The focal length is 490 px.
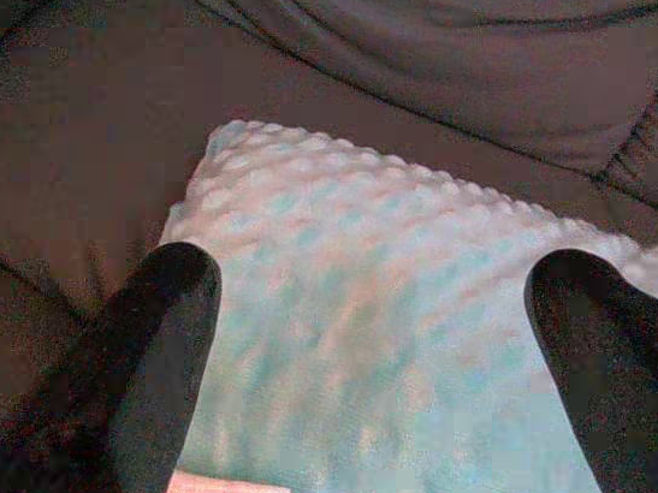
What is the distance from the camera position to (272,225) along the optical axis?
20.3 centimetres

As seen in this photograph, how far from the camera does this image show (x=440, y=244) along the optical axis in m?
0.217

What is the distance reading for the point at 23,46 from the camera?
0.948 feet

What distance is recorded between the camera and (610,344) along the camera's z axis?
7.5 cm

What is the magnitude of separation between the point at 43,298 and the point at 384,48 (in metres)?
0.298

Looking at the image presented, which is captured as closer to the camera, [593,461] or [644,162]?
[593,461]

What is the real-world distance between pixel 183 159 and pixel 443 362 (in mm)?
197

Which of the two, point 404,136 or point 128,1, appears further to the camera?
point 404,136

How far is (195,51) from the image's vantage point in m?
0.345

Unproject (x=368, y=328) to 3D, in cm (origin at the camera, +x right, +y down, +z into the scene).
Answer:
(1.5, 3.1, 18.4)

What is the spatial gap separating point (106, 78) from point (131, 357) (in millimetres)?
285

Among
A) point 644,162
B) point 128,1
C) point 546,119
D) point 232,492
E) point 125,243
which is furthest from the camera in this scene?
point 644,162

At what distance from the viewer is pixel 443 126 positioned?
42.8 cm

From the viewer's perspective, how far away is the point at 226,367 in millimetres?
169

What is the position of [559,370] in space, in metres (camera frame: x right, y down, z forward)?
(0.044, 0.024, 0.091)

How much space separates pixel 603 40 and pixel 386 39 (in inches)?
7.96

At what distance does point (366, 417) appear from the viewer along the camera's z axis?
0.160m

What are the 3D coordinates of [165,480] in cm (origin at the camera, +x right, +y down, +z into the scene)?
(-2.5, 3.6, 7.6)

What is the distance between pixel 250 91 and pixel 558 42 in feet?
0.881

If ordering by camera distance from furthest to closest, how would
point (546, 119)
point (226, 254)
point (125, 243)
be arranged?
1. point (546, 119)
2. point (125, 243)
3. point (226, 254)

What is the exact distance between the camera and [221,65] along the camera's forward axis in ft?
1.146

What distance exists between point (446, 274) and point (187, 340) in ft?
0.473

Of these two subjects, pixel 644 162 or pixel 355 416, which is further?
pixel 644 162
